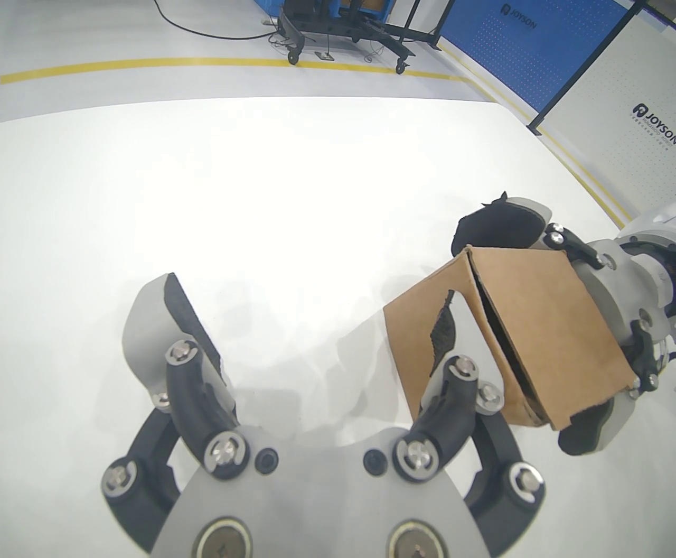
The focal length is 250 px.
Of the spot at column 84, row 64 and the spot at column 414, row 194, the shallower in depth is the spot at column 414, row 194.
In camera coordinates, the spot at column 518, row 31 has a depth of 2062 millimetres.
From the viewpoint of this photo, the spot at column 80, row 409 is 109 millimetres away.
Along the camera's viewing axis, the spot at column 354, row 163 is 250 millimetres out.
The distance from the camera to the spot at column 223, row 108 is 234 millimetres.
Judging by eye, the spot at column 559, row 136 is 2149 millimetres from the camera.
